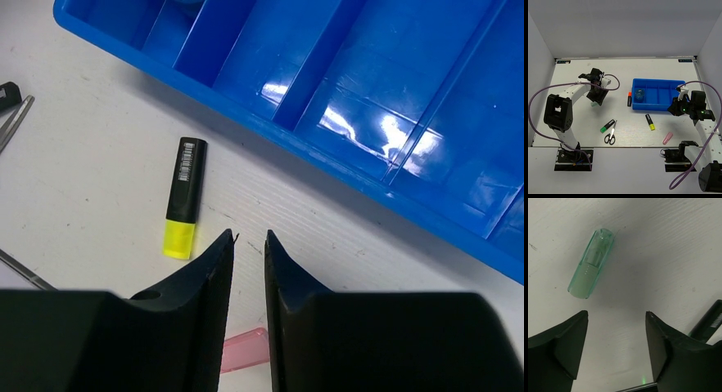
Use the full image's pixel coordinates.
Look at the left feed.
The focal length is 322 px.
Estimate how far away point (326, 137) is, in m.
0.250
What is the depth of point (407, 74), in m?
0.233
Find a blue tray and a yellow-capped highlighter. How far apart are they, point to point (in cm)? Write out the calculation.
Blue tray: at (271, 49), depth: about 26.0 cm
Yellow-capped highlighter: at (182, 196), depth: about 27.1 cm
Gap in the image plane: about 14.1 cm
Depth gap = 27.1 - 26.0 = 1.1 cm
Straight-line distance = sqrt(gap in the image plane^2 + depth gap^2) = sqrt(14.1^2 + 1.1^2) = 14.1 cm
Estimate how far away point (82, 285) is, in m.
0.319
